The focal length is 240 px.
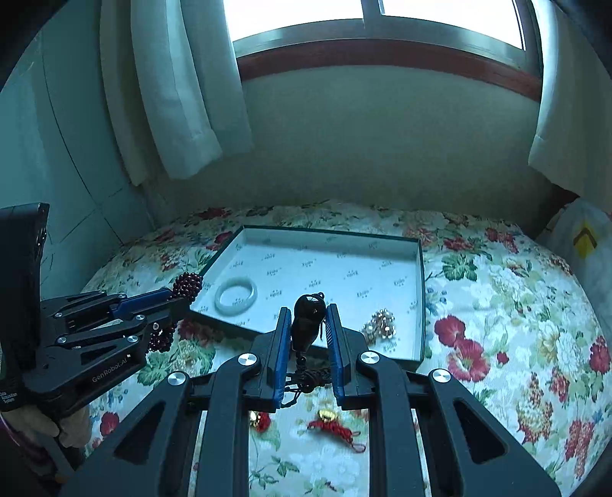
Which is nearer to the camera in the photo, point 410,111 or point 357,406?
point 357,406

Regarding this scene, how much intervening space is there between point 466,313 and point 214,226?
1.937ft

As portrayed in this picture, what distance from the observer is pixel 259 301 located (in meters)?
0.342

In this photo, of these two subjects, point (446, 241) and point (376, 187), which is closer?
point (446, 241)

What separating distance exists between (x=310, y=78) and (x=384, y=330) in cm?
54.9

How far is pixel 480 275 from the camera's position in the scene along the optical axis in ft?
1.039

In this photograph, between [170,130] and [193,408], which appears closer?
[193,408]

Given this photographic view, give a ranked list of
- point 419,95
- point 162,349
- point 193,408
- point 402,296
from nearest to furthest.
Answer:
point 193,408, point 162,349, point 402,296, point 419,95

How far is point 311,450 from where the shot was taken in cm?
17.6

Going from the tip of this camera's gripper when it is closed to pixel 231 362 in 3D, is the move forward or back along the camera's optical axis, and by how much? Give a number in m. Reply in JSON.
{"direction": "back", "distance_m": 0.053}

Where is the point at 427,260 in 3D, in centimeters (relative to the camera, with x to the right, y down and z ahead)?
(20.3, 0.7, 36.6)

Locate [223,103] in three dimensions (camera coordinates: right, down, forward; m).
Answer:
(-0.195, -0.348, 0.427)

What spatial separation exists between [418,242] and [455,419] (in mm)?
343

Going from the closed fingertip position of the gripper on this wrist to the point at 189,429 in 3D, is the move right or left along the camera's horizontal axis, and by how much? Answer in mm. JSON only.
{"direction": "left", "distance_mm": 40}

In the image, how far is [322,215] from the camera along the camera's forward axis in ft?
1.701

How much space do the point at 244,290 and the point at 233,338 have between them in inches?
3.46

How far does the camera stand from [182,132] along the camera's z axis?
388mm

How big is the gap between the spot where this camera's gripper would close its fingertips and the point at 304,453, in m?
0.168

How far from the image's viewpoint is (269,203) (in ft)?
2.213

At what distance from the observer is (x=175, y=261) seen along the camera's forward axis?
453 mm

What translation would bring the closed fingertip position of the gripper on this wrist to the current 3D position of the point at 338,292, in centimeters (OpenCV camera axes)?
(4.2, 1.7, 20.8)

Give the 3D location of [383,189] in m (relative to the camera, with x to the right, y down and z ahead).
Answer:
(0.196, -0.177, 0.583)

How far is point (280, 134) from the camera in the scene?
54.7 cm

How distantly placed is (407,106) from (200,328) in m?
0.618

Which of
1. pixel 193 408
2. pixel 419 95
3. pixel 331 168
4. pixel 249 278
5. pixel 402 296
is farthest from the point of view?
pixel 331 168

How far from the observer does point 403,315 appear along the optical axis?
0.948 ft

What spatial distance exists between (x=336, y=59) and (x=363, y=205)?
368 millimetres
